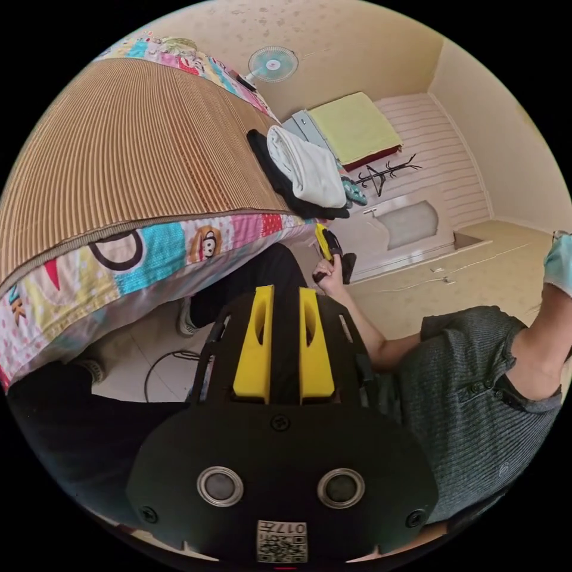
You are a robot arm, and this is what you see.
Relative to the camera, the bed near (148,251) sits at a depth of 199 mm.
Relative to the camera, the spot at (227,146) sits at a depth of 409 mm.
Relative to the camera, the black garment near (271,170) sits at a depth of 571 mm.
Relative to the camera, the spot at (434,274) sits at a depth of 1224 mm.
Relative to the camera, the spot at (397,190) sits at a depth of 2028 mm.
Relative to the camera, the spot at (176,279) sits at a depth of 286 mm.
